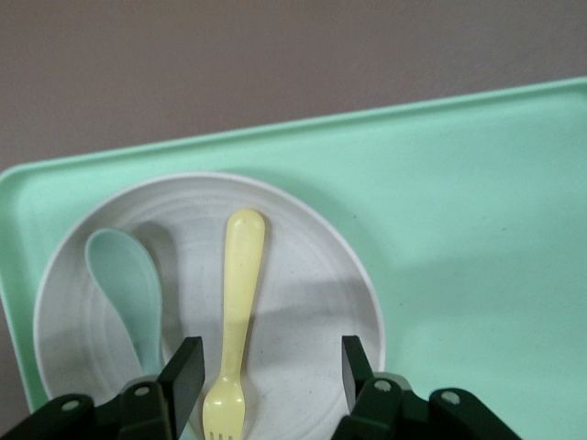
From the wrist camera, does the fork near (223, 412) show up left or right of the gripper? left
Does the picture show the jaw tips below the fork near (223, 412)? no
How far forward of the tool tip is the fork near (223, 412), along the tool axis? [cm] 4.5 cm
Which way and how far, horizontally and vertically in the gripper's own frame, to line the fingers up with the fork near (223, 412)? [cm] left by 3.3 cm, then down by 6.3 cm
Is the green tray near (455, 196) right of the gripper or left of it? right
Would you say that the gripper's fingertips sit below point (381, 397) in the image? no
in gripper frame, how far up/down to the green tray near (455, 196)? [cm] up by 6.9 cm
